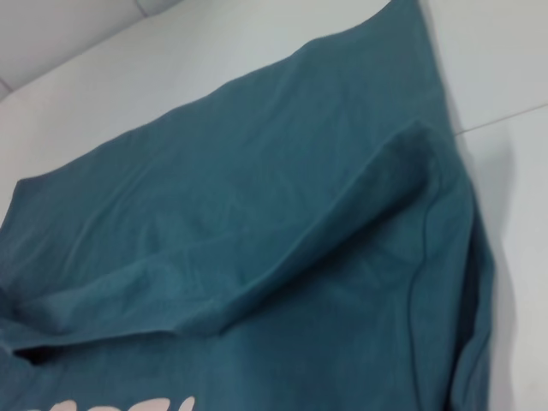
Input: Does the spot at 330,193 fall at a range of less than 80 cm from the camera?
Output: yes
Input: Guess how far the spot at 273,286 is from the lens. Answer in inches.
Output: 12.8 in
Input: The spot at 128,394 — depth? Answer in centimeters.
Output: 33.4 cm
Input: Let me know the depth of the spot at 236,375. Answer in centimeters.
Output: 29.7 cm
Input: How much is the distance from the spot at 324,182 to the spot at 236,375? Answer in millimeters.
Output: 151 mm
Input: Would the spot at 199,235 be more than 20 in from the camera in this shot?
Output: no
